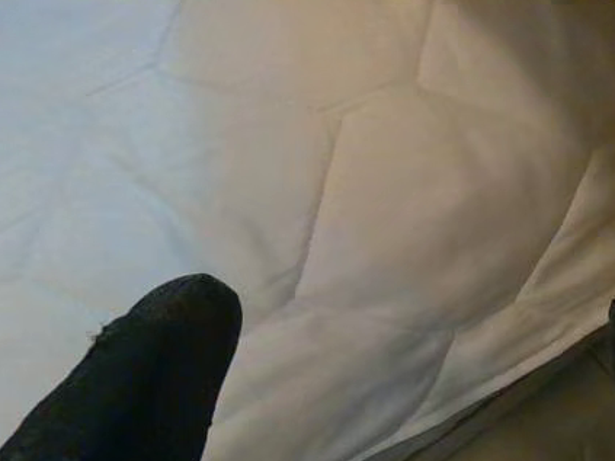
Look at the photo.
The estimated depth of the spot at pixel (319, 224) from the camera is 25.3 cm.
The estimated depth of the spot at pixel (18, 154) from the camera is 28.6 cm.
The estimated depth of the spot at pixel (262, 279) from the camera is 25.1 cm.
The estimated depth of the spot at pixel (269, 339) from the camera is 25.1 cm.
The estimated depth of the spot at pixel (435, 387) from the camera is 28.6 cm.
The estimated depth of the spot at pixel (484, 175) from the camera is 25.3 cm.
